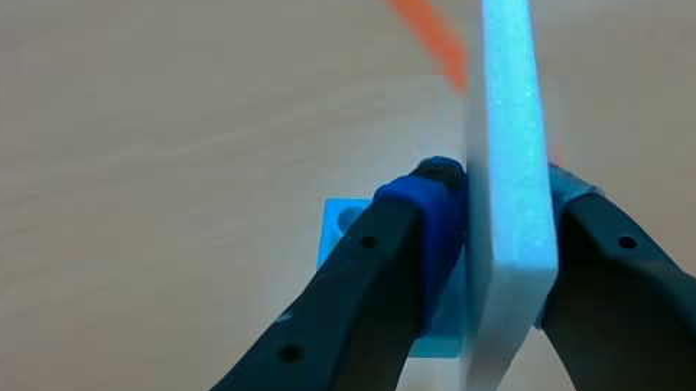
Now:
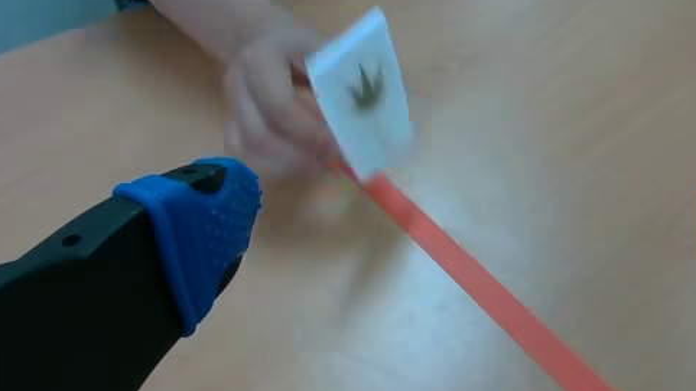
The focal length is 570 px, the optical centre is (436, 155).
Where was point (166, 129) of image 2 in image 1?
[227, 22]
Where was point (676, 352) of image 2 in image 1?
out of view
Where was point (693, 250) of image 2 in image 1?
out of view
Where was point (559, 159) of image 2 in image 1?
out of view
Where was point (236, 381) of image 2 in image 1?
out of view
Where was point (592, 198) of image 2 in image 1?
out of view
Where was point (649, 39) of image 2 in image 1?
out of view
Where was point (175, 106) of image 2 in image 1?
out of view
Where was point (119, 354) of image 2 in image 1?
on the gripper
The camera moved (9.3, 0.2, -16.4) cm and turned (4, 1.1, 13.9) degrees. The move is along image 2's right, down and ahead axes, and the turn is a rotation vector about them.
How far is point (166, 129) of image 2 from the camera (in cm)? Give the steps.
Same point in image 1: (227, 22)
Lens distortion: small
Corrected for the turn = (227, 22) rotated by (-4, -1.1, -13.9) degrees = (196, 117)
Disparity in x = 196 − 166 = 30 px
Pixels from centre = 196 − 436 = -240 px
Depth = (focal length × move right − pixels from centre × move ahead) ÷ disparity = (570 × 9.3 − (-240) × (-16.4)) ÷ 30 = (5301 − 3936) ÷ 30 = 1365 ÷ 30 = 45.5 cm
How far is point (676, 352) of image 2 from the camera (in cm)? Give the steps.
Same point in image 1: out of view, so can't triangulate
Depth ≈ 31.5 cm
